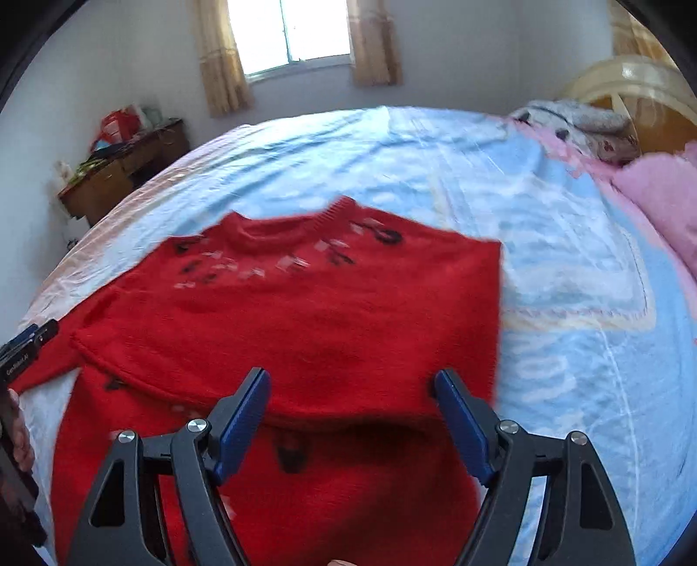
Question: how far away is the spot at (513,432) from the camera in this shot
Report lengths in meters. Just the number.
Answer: 0.06

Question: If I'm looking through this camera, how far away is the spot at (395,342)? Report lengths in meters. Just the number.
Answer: 0.14

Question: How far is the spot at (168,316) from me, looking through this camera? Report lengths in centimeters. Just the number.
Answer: 19

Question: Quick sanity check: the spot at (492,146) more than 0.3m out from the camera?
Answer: Yes

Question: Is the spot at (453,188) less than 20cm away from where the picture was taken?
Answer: No

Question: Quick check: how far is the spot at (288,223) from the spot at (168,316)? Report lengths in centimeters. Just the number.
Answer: 15

